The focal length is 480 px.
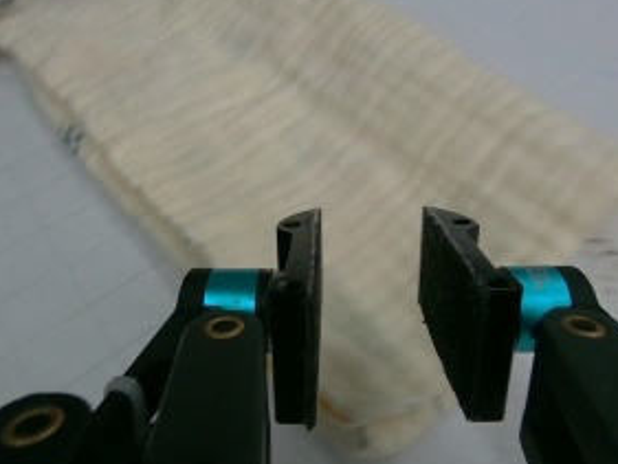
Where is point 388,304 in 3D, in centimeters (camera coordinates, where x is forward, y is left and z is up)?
(14.7, -2.4, -2.2)

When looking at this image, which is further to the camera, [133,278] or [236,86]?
[236,86]

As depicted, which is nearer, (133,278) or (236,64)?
(133,278)

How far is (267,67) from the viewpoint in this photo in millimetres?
219

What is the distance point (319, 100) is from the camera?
20.5 centimetres

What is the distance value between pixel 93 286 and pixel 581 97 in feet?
0.674

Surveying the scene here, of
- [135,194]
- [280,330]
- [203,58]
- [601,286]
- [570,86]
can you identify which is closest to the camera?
[280,330]

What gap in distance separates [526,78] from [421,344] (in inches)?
5.47

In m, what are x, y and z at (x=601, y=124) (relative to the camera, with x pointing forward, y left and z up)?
(0.191, -0.120, 0.044)

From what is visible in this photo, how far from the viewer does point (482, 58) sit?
219 mm

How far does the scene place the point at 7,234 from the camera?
0.168m

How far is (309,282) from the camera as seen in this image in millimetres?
78

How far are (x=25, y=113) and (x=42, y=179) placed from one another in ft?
0.143

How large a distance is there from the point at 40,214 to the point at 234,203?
0.069 meters

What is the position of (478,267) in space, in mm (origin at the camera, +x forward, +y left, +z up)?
(76, -27, -6)

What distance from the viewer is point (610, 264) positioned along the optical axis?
0.499 ft

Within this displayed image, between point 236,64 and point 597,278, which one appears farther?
point 236,64

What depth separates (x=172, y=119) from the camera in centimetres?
20.1

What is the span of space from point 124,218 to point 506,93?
0.164 meters

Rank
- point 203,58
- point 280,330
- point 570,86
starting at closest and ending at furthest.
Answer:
point 280,330, point 570,86, point 203,58

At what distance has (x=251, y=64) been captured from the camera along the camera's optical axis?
22.1 cm

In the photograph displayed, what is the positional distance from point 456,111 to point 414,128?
0.84 inches

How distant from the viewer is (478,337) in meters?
0.071
